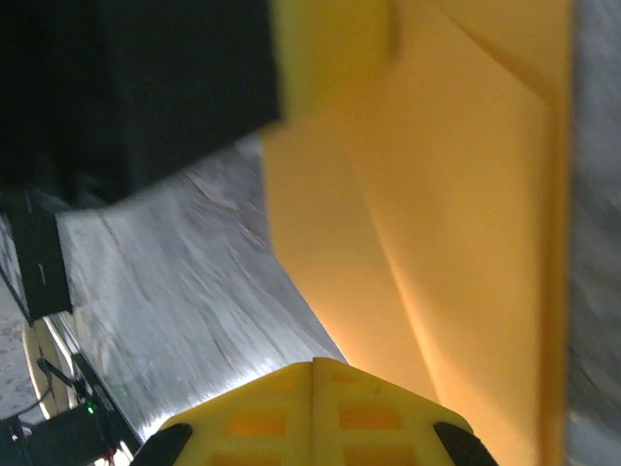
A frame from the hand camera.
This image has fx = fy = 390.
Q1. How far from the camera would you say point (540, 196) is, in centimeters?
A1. 8.2 centimeters

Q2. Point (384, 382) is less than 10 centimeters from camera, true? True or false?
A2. true

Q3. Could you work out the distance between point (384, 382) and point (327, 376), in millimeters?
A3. 12 millimeters

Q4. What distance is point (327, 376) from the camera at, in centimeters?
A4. 8.2 centimeters

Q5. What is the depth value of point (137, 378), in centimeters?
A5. 31.9 centimeters

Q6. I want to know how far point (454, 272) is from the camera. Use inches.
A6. 3.9 inches

